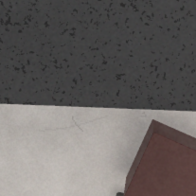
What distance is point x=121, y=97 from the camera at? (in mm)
259 mm
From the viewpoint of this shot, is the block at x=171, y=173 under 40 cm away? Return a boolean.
true
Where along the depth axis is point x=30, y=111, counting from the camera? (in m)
0.264 m
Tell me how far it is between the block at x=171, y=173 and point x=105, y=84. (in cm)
6.4 cm
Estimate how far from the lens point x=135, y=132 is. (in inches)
10.2 in
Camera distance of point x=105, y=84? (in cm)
25.9 cm
